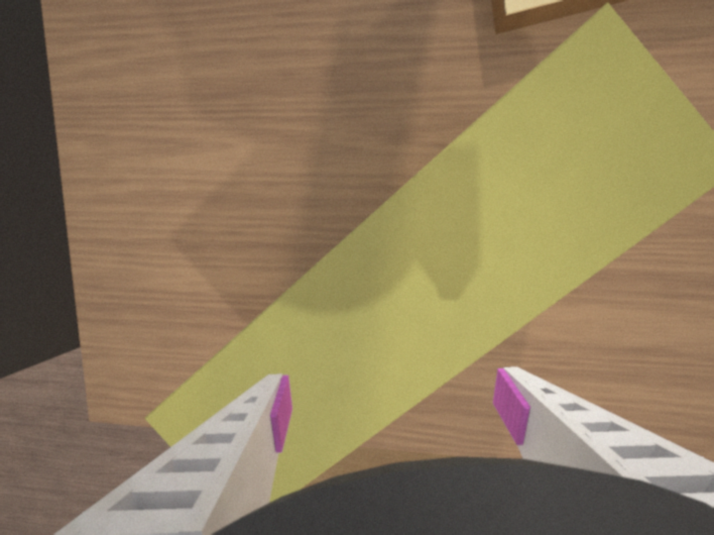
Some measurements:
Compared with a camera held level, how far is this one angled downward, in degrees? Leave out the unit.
80
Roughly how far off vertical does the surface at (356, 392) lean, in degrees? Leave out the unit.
90
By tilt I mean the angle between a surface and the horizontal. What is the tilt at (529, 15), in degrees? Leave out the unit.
90
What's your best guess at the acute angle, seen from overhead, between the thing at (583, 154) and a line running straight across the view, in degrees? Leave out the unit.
42
